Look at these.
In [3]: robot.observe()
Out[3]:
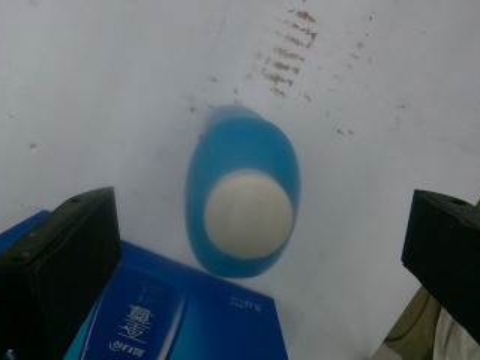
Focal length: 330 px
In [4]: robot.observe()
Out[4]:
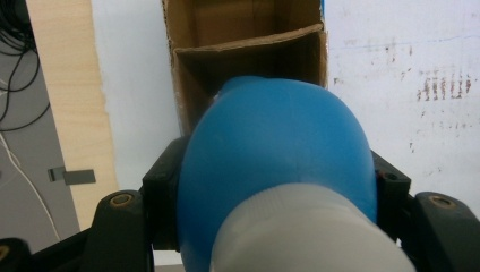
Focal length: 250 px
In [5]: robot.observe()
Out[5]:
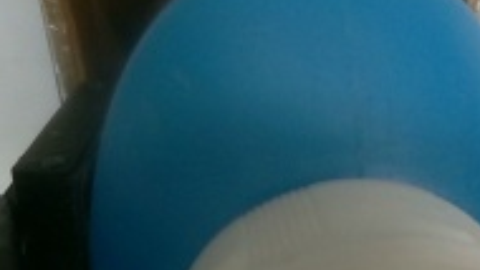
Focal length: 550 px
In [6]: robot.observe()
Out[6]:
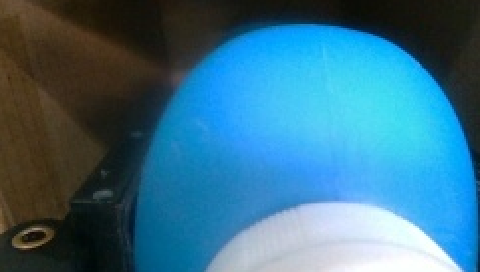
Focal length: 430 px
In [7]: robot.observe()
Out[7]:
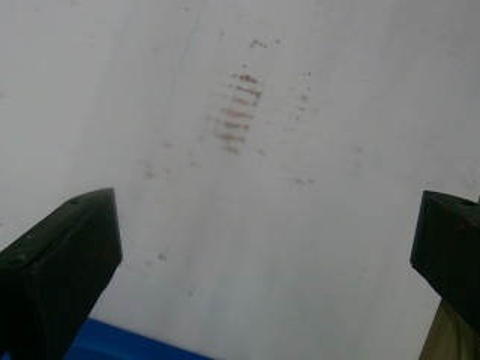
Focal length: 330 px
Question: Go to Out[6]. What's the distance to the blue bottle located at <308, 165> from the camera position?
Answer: 0.069m

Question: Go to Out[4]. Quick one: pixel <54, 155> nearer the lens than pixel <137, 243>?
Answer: Nope

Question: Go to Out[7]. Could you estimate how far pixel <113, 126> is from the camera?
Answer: 0.288m

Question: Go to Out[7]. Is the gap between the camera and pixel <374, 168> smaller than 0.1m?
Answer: Nope

